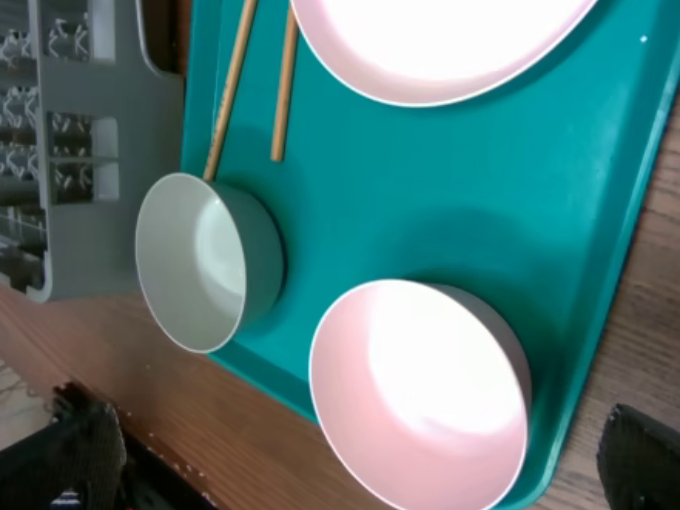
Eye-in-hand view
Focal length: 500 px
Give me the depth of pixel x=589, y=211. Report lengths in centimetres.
around 22.2 cm
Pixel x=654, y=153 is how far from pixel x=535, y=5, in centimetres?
around 8.5 cm
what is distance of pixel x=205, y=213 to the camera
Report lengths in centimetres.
around 37.8 cm
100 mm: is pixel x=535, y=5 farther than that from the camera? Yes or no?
yes
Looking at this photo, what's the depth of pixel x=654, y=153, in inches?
around 7.6 in
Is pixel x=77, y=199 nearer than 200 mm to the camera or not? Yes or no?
no
